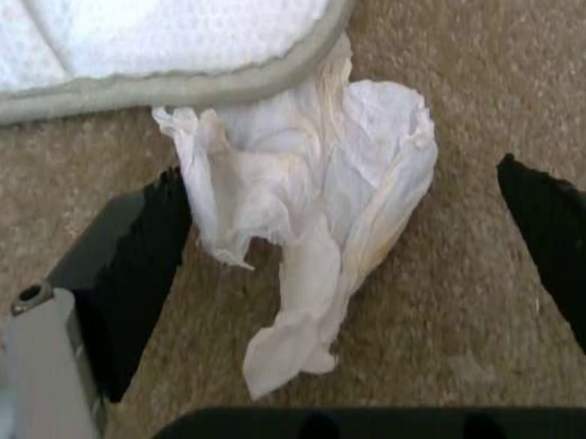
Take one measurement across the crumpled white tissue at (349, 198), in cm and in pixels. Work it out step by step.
Actual size ≈ 7.9 cm
Edges: (205, 249), (434, 169)
Apparent size = √((434 - 205)² + (249 - 169)²) = 243 px
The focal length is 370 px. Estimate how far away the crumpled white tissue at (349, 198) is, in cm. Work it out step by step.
Distance from the camera = focal length × actual size / apparent size = 370 × 7.9 / 243 = 12.0 cm
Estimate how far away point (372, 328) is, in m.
0.127
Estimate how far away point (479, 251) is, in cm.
13.6
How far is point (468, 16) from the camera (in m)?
0.162
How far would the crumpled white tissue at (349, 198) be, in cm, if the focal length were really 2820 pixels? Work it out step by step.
Distance from the camera = focal length × actual size / apparent size = 2820 × 7.9 / 243 = 91.7 cm
